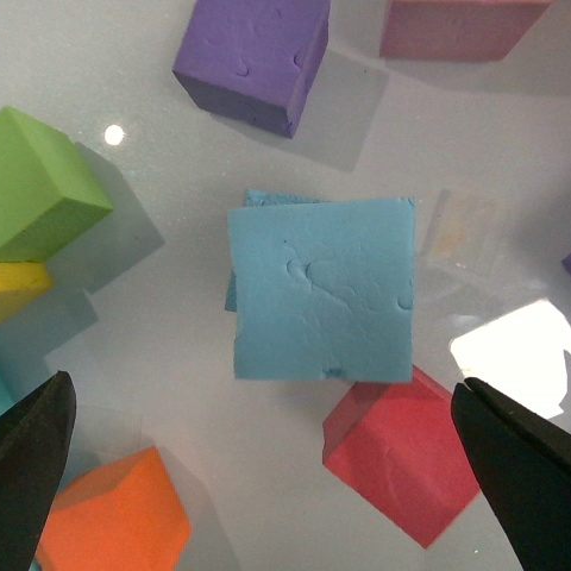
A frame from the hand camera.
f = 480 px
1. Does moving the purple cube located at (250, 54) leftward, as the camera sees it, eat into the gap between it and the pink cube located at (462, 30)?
no
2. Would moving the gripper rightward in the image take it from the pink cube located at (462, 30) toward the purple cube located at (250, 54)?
no
